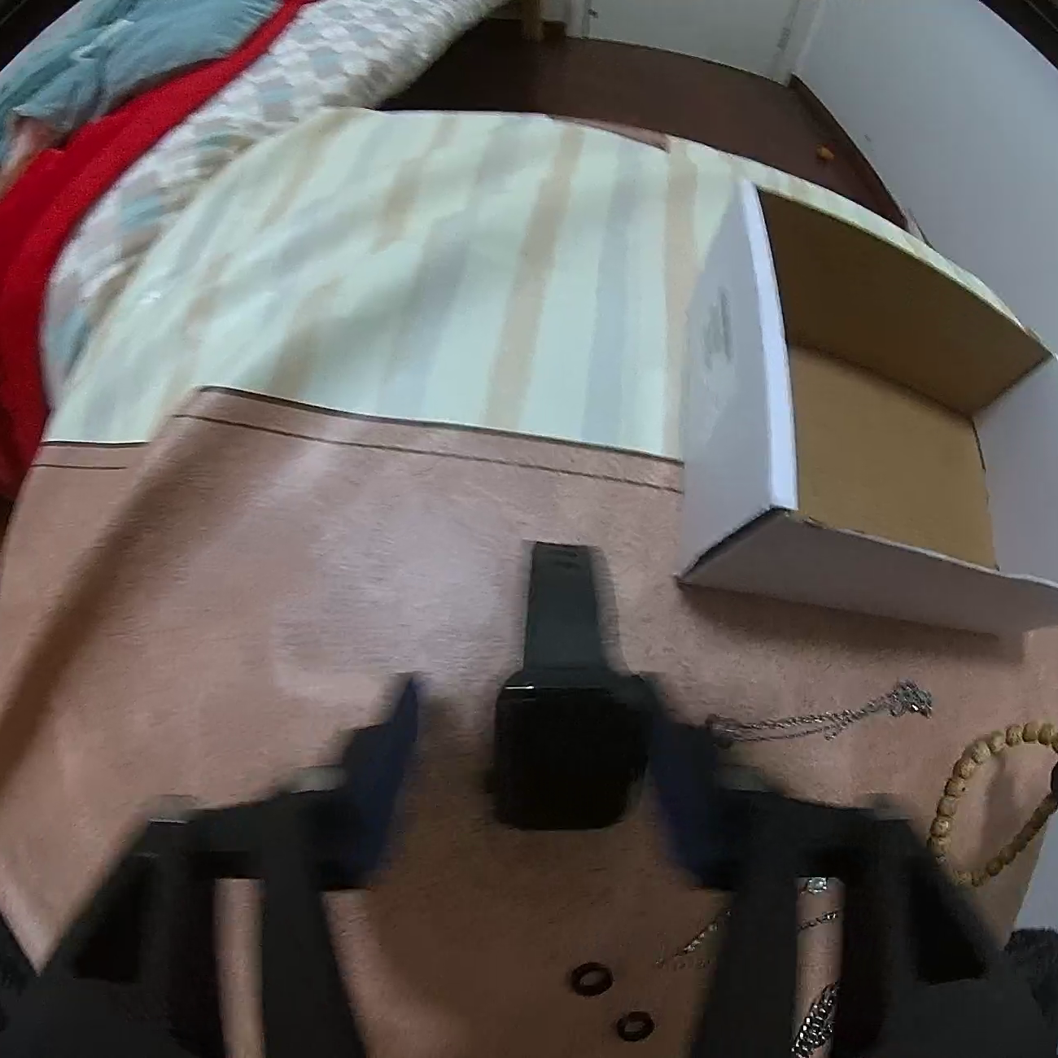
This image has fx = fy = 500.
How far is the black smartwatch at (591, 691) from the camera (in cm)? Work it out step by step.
Actual span ≈ 3.1 cm
Opposite edges: (504, 682), (653, 699)
Apparent span = sqrt((653 - 504)^2 + (699 - 682)^2) = 150 px
Distance = focal length * actual span / apparent span = 500 * 3.1 / 150 = 10.3 cm
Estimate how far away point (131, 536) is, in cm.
13.5
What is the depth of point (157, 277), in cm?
18.2
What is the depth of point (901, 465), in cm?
16.8
